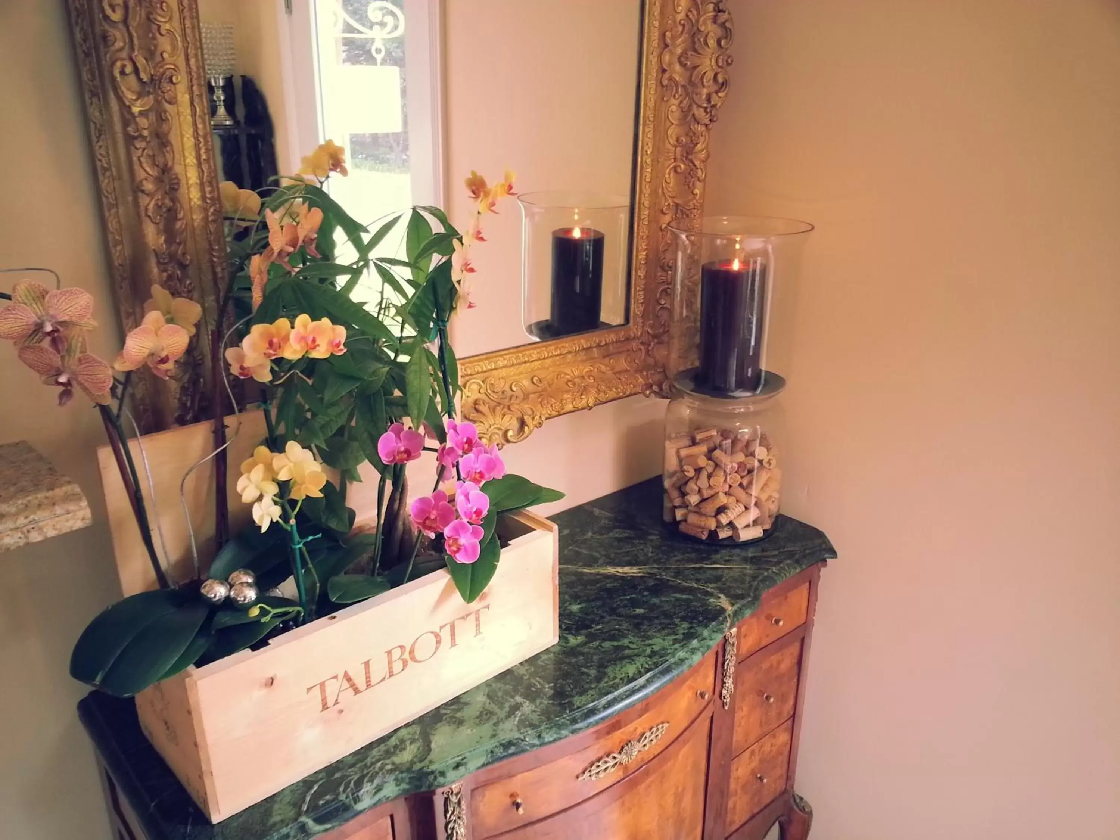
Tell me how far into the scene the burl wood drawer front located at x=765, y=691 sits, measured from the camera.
around 165.2 centimetres
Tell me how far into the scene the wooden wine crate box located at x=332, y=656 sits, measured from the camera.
around 117.7 centimetres
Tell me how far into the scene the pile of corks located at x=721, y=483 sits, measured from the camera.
around 160.4 centimetres
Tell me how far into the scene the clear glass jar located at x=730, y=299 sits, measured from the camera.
around 154.5 centimetres
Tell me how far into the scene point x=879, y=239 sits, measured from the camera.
around 157.4 centimetres
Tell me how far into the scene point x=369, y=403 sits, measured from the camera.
around 120.9 centimetres
